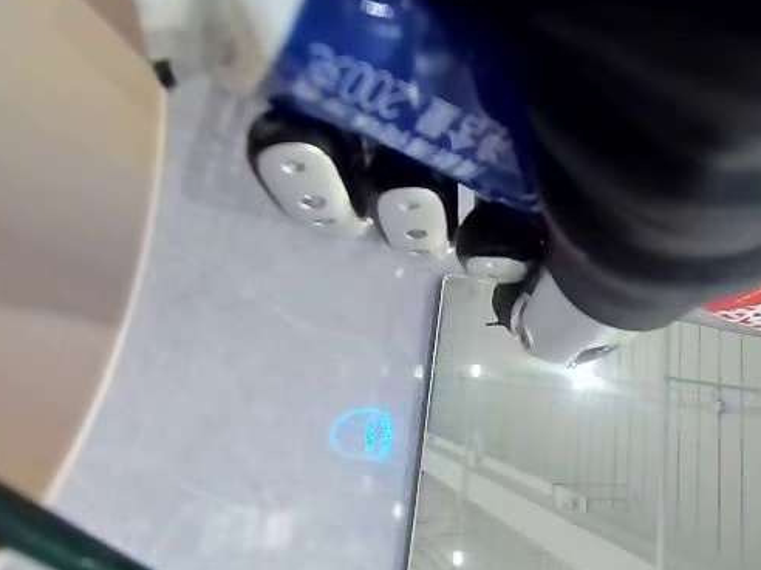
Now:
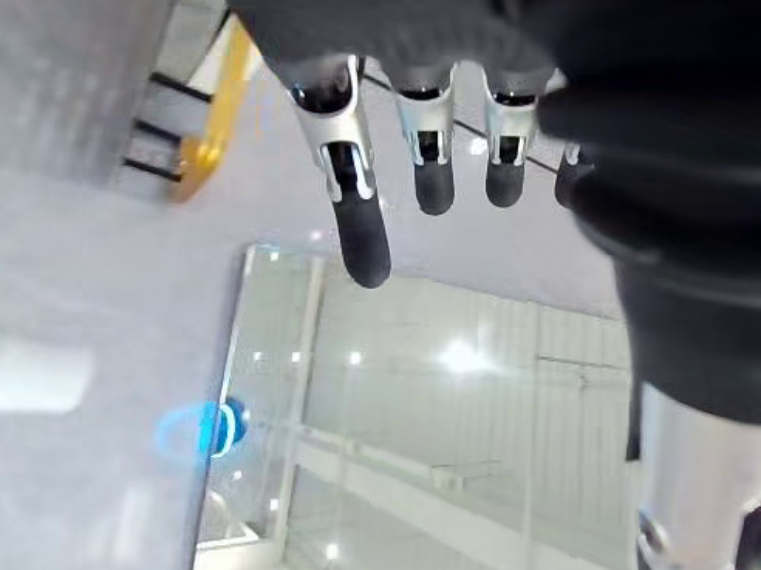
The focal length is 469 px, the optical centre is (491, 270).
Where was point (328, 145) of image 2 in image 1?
moved
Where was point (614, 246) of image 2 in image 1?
moved
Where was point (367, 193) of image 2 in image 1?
moved
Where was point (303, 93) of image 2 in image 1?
on the gripper
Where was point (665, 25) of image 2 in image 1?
on the gripper
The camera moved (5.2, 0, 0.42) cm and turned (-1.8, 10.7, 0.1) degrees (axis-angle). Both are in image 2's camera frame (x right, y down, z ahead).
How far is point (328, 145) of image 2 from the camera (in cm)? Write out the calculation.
In image 1: it moved, so can't triangulate
Depth ≈ 12.4 cm
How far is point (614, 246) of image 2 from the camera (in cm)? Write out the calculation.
In image 1: it moved, so can't triangulate
Depth ≈ 9.6 cm
